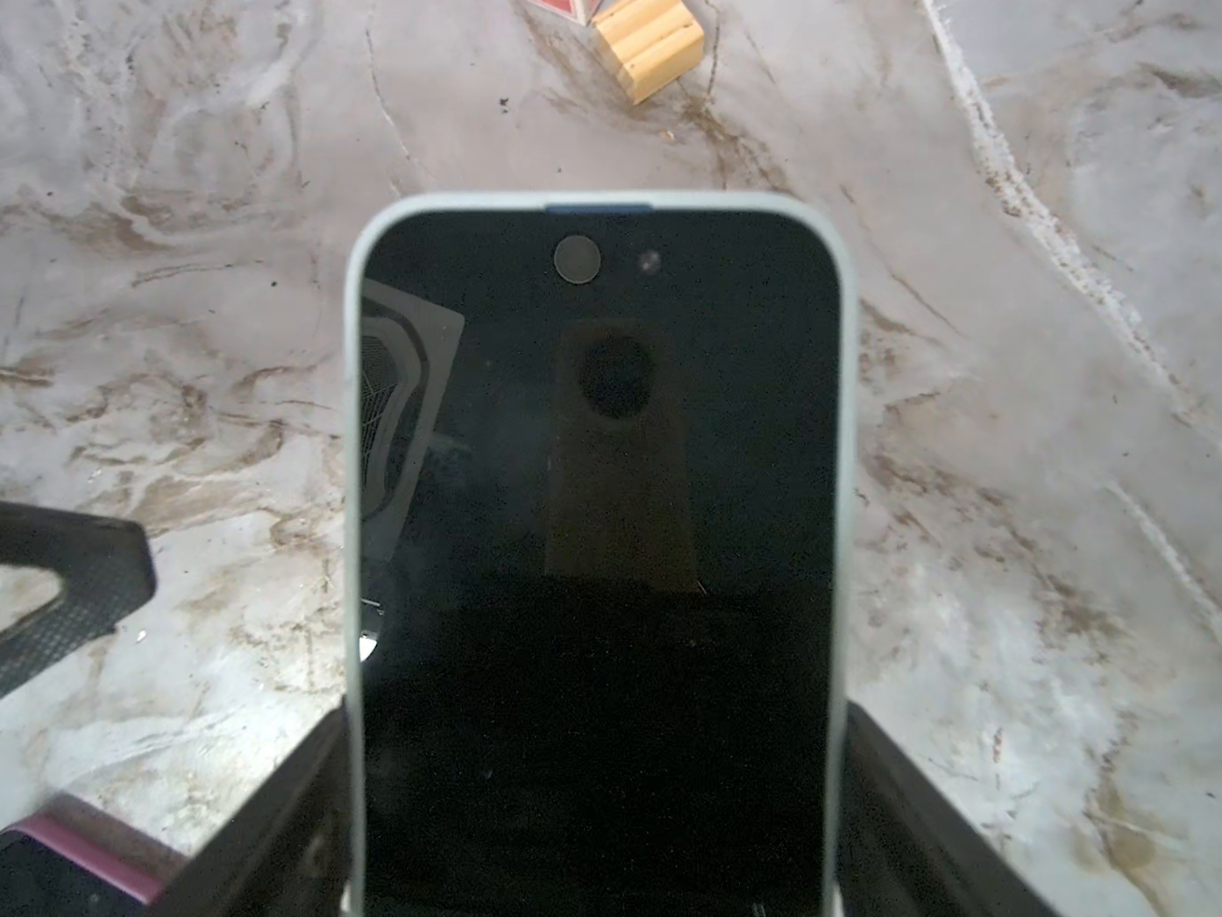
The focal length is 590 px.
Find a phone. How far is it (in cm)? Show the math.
Pixel: (602, 355)
Edges: (347, 561), (838, 561)
Apparent span = 838 - 347 = 491 px
Real span ≈ 7.1 cm
Depth = focal length × real span / apparent span = 590 × 7.1 / 491 = 8.5 cm
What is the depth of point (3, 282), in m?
0.238
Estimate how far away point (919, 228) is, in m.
0.205
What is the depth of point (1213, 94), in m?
0.202
